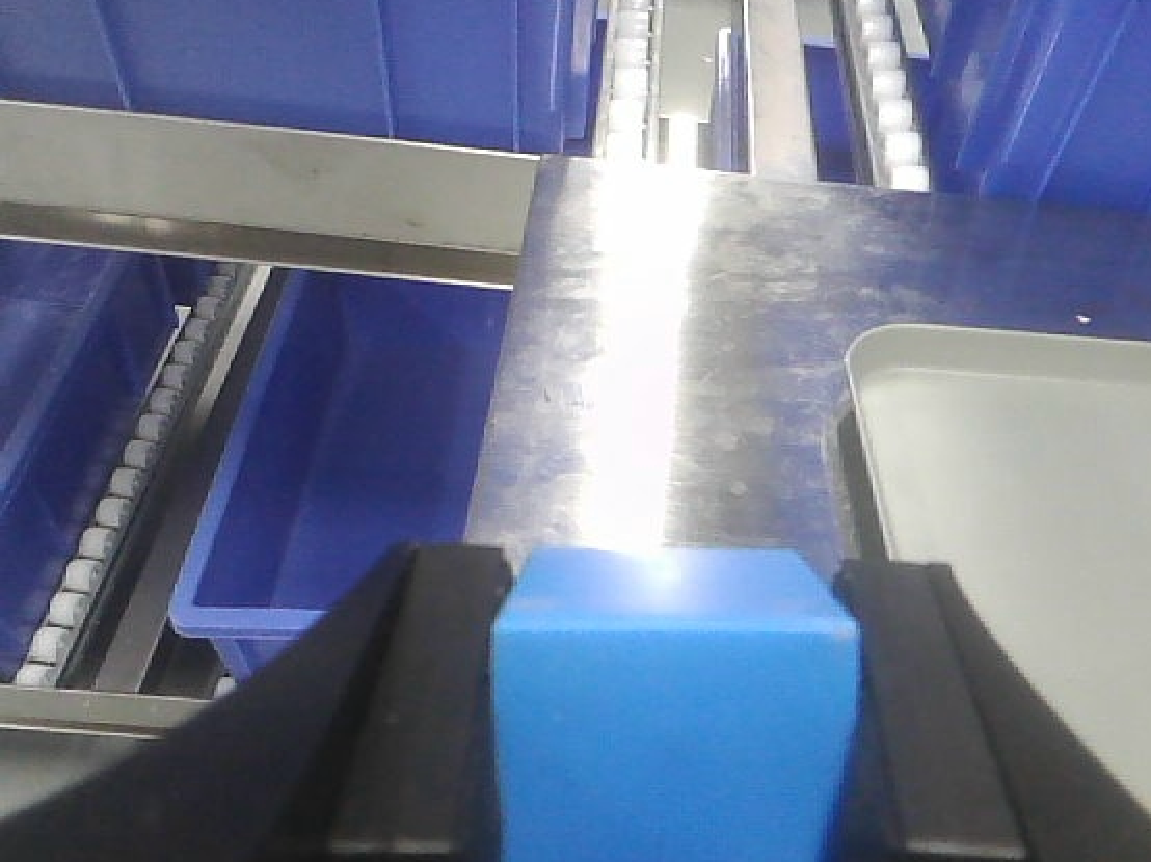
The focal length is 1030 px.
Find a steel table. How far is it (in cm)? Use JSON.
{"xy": [665, 368], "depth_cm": 41.9}
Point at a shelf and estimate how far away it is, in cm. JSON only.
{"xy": [273, 190], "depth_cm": 59.0}
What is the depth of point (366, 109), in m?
0.547
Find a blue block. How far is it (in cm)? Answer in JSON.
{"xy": [676, 723], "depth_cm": 9.6}
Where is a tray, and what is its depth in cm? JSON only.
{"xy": [1122, 555], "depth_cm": 35.6}
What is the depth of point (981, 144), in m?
0.563
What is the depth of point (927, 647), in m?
0.101
